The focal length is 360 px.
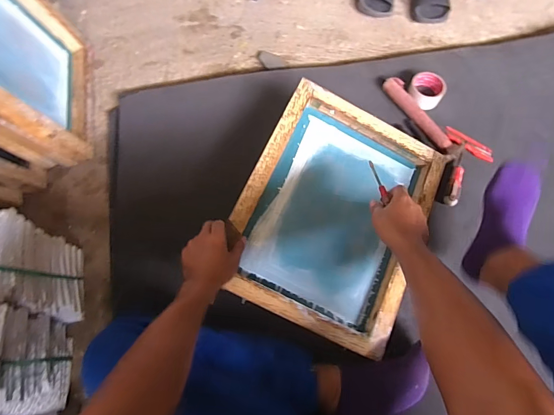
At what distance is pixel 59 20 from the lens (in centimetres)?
87.1

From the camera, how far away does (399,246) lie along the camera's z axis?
20.38 inches

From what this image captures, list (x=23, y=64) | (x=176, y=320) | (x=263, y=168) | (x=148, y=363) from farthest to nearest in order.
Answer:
(x=23, y=64) → (x=263, y=168) → (x=176, y=320) → (x=148, y=363)

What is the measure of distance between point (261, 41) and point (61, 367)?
3.078ft

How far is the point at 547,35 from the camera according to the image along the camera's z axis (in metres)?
1.050

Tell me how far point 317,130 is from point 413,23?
561 mm

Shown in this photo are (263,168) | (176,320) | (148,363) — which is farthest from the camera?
(263,168)

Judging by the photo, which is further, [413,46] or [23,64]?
[413,46]

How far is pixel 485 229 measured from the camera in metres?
0.656

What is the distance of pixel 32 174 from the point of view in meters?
0.803

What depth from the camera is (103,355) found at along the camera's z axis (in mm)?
582

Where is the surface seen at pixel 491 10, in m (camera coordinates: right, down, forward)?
(0.652, -0.600, 1.083)

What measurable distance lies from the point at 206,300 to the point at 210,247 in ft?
0.299

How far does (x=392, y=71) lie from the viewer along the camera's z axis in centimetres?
97.1

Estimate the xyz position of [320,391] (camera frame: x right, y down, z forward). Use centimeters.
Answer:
(7.6, 31.9, 61.7)

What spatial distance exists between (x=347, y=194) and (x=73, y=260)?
0.597m

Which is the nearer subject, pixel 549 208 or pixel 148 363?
pixel 148 363

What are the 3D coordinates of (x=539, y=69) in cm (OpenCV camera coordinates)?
(72.9, -38.3, 98.9)

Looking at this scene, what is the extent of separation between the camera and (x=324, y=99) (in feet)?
2.558

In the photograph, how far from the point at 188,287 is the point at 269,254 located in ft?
0.633

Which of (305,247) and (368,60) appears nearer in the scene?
(305,247)

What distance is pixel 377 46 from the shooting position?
1.041 m
